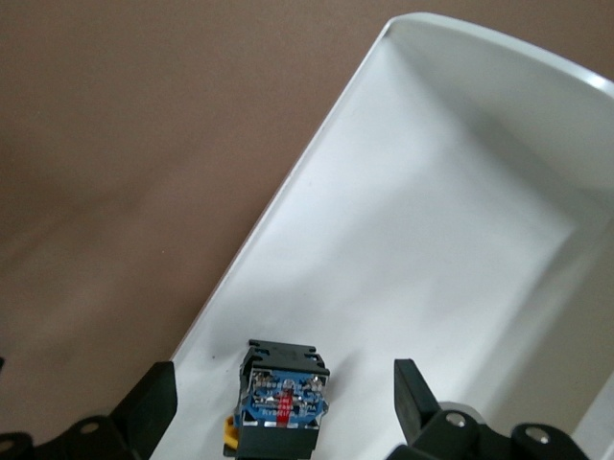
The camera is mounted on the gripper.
Please compute the straight-line distance between the surface at (522, 268) and the surface at (318, 395). No need to be exact. Estimated: 126 millimeters.
Answer this for the image: the surface at (129, 433) closer to the camera than the surface at (522, 268)? Yes.
What's the depth of the surface at (228, 172) in this frame? No need to be exact. Somewhere near 305 millimeters.
Depth estimate for the surface at (318, 395), please. No need to be exact. Roughly 159 millimeters.
Roughly how far is the surface at (556, 212) from the surface at (554, 317) in the actual scene? No need to be exact. Roughly 54 millimeters in a straight line.
Using depth, how far is the surface at (506, 196) from the surface at (129, 433)? No need to be exact. I'd say 192 millimeters.
